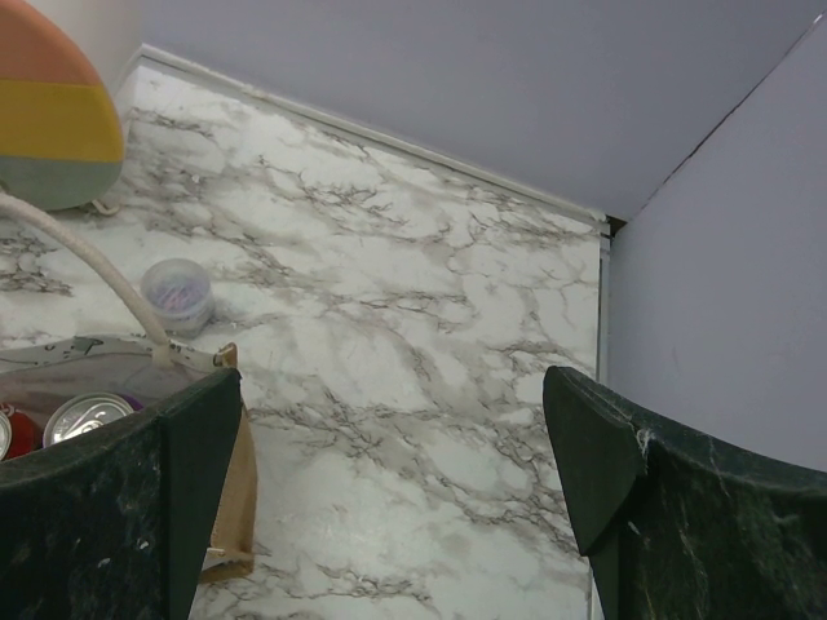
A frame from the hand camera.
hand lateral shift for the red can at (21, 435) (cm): 24.6 to the left
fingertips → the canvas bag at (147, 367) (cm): 28.7
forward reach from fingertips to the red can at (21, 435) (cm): 6.8
